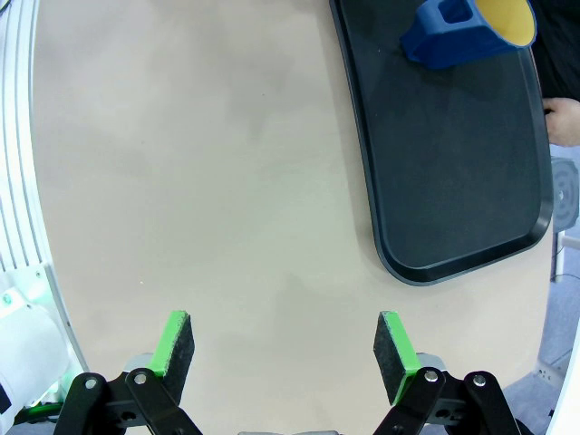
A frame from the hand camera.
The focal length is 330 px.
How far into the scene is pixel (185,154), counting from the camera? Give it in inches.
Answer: around 10.8in
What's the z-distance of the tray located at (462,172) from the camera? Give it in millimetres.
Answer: around 310mm
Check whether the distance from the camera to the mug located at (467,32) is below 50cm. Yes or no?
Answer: yes
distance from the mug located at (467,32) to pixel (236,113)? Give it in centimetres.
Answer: around 20.5cm
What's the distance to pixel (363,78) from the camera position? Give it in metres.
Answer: around 0.282m
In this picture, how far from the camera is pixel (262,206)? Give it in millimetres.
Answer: around 290mm
